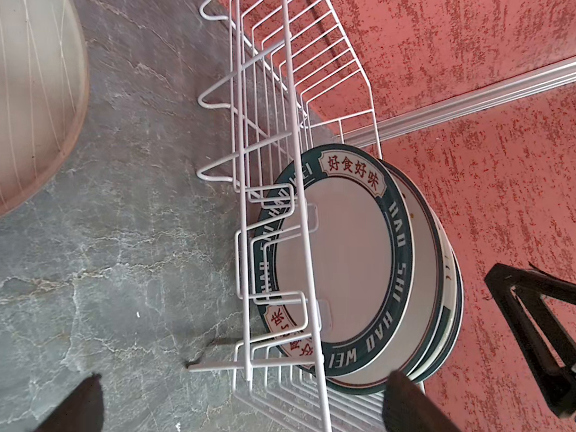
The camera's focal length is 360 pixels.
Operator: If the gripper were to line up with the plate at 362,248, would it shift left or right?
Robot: Right
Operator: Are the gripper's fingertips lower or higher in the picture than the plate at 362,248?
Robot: Lower
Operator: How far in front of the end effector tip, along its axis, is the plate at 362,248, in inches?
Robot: About 7 inches
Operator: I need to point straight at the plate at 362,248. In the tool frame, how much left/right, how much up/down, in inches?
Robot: Right by 4 inches; down by 3 inches
